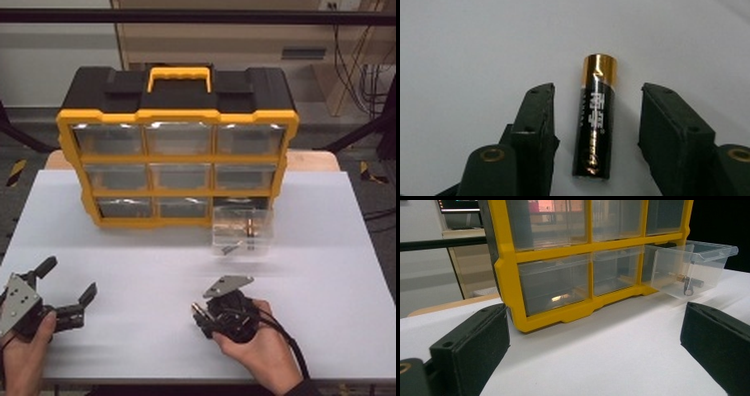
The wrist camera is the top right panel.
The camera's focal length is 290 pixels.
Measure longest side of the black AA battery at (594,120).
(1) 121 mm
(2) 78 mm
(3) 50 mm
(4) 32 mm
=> 3
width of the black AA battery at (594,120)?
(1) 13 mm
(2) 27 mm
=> 1
